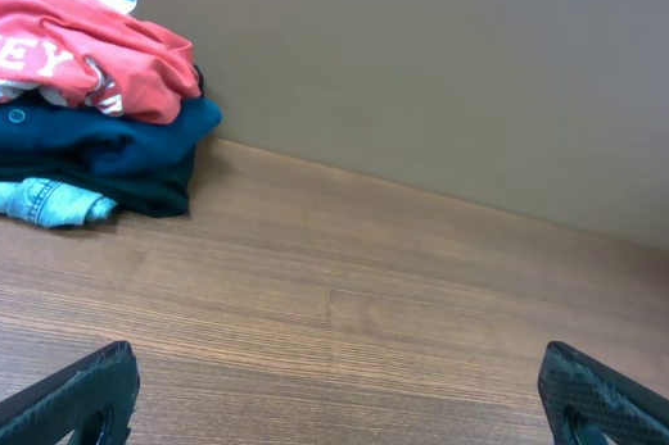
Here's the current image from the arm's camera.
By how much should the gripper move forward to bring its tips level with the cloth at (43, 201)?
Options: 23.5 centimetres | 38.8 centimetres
23.5 centimetres
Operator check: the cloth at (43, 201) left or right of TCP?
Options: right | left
left
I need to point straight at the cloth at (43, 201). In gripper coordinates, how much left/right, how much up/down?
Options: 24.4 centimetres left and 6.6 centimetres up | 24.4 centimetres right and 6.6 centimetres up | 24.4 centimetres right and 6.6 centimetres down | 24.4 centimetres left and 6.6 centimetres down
24.4 centimetres left and 6.6 centimetres down
